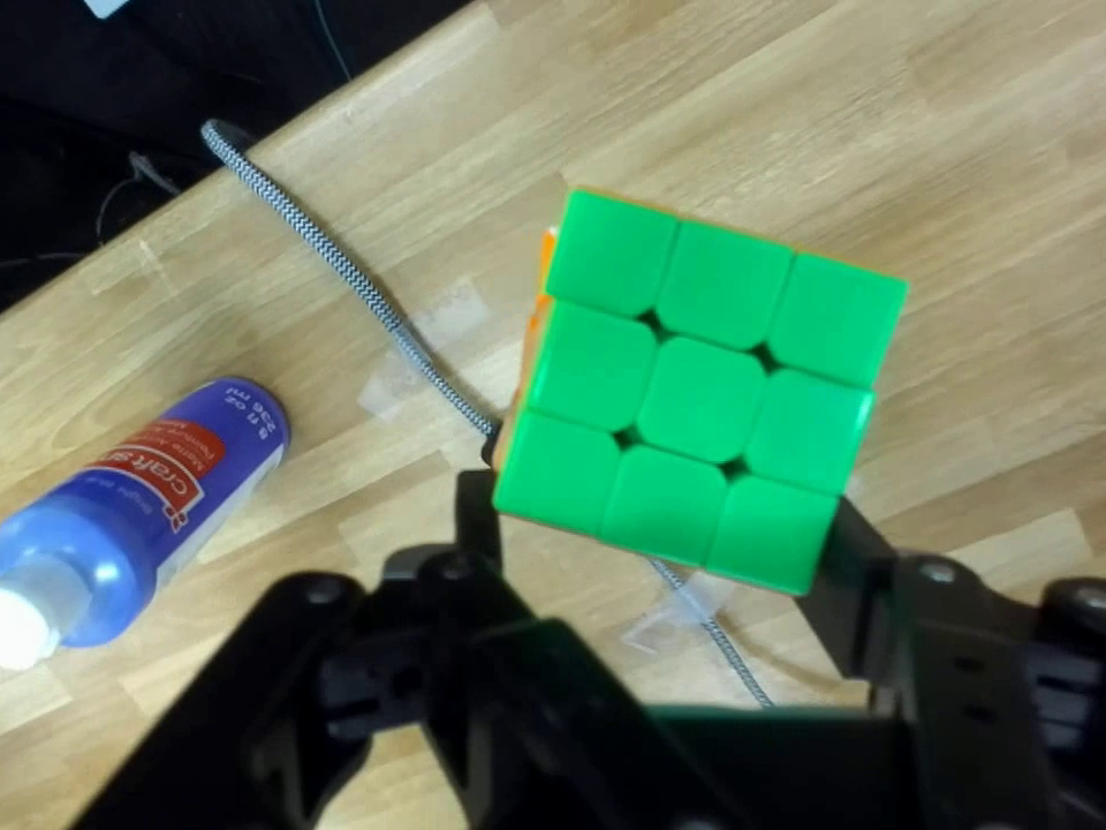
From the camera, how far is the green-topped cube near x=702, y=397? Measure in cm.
Around 14.2 centimeters
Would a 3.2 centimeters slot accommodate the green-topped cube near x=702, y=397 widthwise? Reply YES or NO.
YES
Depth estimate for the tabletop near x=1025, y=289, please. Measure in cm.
Around 32.5 centimeters
